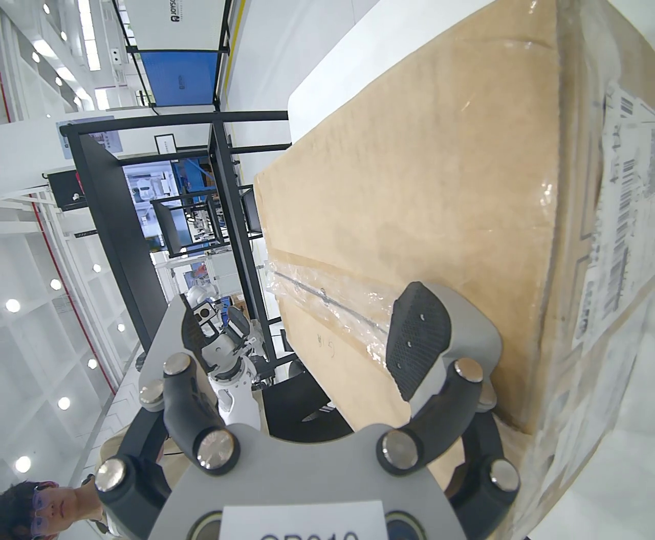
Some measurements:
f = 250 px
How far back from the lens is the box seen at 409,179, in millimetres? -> Around 91 mm
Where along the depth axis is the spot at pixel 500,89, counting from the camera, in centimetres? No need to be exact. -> Around 6 cm
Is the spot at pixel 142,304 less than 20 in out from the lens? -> No
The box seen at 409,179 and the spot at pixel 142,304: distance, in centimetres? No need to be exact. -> Around 82 cm
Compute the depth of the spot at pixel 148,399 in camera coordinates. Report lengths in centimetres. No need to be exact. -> Around 7 cm
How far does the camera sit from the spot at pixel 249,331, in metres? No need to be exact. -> Around 0.42 m
